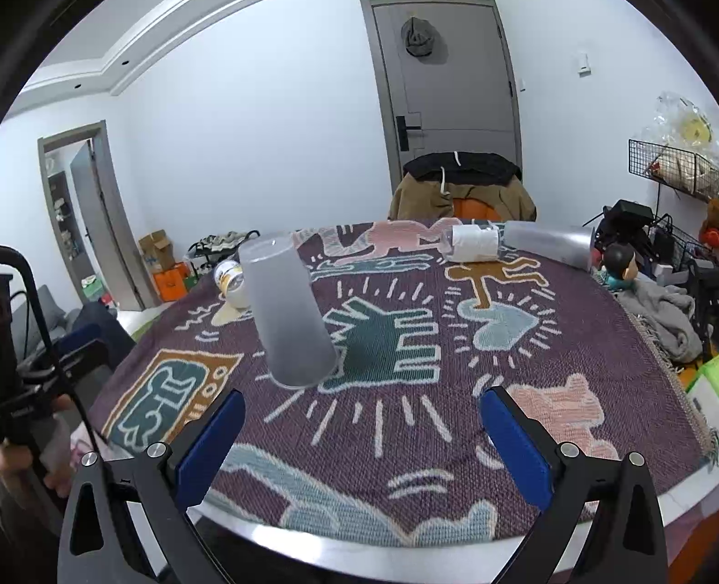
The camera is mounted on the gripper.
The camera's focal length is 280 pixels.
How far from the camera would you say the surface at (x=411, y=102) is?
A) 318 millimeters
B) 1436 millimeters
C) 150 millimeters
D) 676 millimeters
B
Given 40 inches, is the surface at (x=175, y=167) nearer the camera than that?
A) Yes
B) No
B
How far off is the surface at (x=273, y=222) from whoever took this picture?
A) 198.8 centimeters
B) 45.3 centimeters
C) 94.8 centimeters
A
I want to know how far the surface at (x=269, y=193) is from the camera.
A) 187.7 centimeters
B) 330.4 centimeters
A
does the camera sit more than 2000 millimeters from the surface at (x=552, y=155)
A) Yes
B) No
B
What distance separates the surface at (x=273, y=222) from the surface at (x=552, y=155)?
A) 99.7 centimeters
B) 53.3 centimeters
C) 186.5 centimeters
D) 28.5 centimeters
C
